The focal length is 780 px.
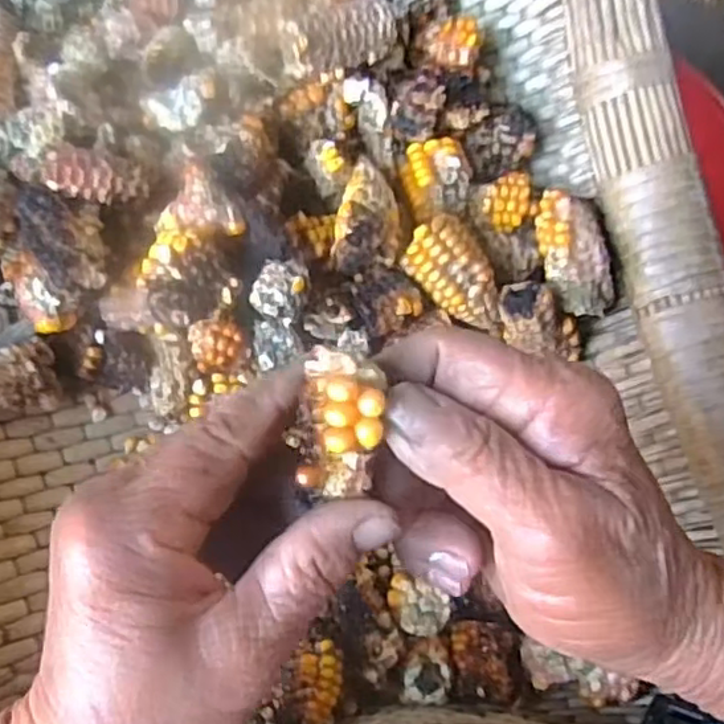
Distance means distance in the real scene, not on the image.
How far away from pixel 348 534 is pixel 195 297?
0.16 meters

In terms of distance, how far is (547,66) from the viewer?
0.41m

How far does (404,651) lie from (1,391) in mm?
206

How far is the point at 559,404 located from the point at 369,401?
4.7cm

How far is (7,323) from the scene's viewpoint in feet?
1.11

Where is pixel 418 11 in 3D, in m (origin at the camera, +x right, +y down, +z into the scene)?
(0.024, -0.163, 0.405)

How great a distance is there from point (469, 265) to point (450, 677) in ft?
0.59

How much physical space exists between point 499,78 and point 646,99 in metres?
0.07

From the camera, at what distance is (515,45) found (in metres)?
0.42

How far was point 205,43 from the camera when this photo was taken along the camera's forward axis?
0.38m

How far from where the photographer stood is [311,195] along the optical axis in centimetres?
37.3

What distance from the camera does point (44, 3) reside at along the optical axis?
38.0 cm

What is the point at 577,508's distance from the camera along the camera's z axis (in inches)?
7.09

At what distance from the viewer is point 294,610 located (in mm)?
184

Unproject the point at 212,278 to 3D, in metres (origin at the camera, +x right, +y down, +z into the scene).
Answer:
(-0.064, -0.032, 0.327)

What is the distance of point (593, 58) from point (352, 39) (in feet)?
0.37

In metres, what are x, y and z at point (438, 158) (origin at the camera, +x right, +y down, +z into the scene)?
(0.032, -0.088, 0.373)

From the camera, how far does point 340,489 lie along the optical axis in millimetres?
198
